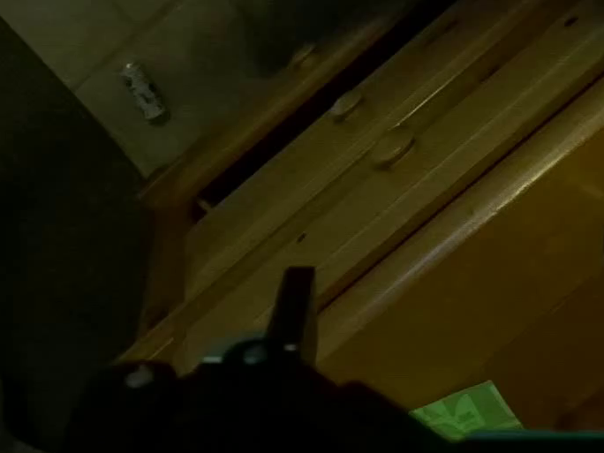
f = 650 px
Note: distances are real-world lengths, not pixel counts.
distance from pixel (48, 165) to pixel (24, 40) ... 0.23 metres
true distance pixel (182, 132) to pixel (207, 54) ... 0.16 metres
pixel (372, 8) distance from pixel (97, 161) ... 0.61 metres
pixel (372, 8) camera depth ... 0.95 metres
camera-to-pixel (182, 132) distance ... 1.27 metres
pixel (97, 161) z-depth ... 1.26 metres
